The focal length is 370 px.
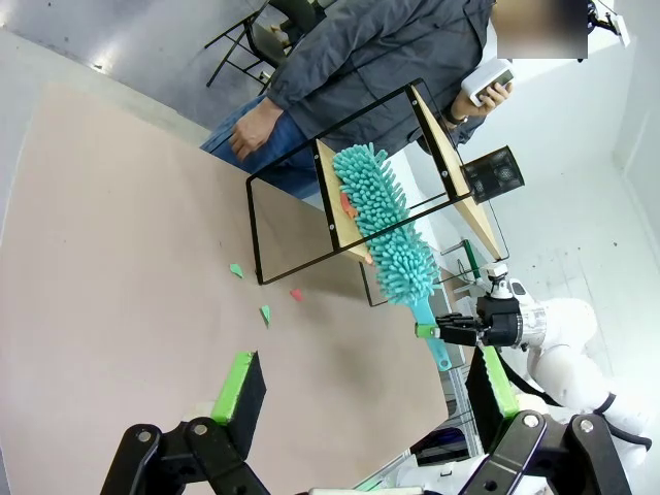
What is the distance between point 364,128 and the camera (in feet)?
2.723

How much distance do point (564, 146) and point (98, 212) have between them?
3.375m

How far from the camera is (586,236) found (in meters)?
2.943

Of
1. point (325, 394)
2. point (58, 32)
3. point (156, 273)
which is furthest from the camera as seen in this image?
point (58, 32)

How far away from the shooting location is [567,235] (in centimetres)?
305.0

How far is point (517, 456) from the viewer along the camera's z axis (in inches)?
3.05

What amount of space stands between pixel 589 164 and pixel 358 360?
3436 mm

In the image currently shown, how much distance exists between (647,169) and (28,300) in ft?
11.924

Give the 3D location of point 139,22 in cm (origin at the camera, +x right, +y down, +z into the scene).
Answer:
(-130.8, -158.9, 198.8)

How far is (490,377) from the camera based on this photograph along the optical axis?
0.114m

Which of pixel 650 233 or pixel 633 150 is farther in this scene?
pixel 650 233

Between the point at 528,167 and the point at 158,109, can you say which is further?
the point at 528,167

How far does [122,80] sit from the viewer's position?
1742 millimetres

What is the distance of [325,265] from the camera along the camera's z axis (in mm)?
815

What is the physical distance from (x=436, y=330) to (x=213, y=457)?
0.571 metres

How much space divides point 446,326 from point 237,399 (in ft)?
1.751

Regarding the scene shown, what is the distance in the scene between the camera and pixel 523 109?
229.3 centimetres

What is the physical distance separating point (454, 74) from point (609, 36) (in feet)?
6.418

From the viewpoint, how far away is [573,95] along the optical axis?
6.980 feet

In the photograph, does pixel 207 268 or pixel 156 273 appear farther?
pixel 207 268

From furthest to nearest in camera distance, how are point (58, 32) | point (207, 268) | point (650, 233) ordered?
point (650, 233)
point (58, 32)
point (207, 268)

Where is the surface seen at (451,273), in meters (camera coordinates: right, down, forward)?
(0.725, 0.124, 2.154)

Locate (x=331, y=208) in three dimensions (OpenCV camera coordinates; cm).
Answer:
(0.3, -6.5, 54.7)
